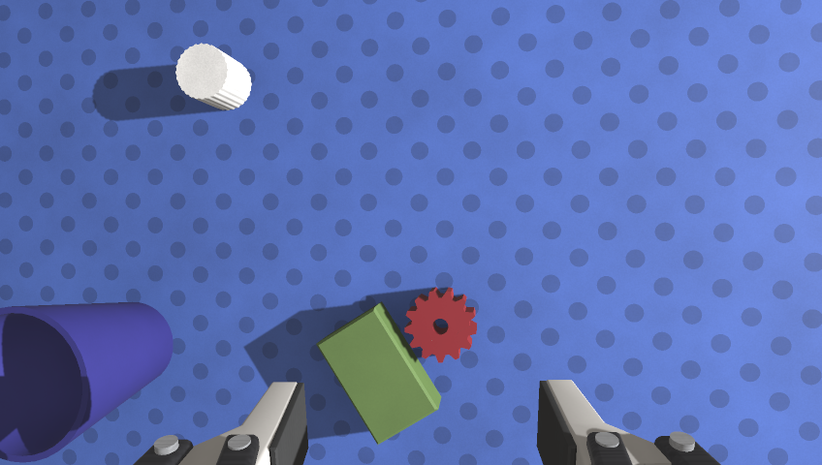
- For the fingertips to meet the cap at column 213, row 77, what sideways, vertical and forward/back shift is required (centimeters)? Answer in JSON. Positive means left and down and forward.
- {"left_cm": 10.9, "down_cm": -9.4, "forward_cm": 16.4}
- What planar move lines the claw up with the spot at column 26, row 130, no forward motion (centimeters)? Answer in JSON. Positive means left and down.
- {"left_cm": 24.2, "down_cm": -6.5}
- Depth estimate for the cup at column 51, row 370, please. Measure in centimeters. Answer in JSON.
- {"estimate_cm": 29.0}
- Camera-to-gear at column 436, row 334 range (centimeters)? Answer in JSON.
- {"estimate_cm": 27.9}
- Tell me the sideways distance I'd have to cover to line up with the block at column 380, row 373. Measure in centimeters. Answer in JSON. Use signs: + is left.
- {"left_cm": 2.0}
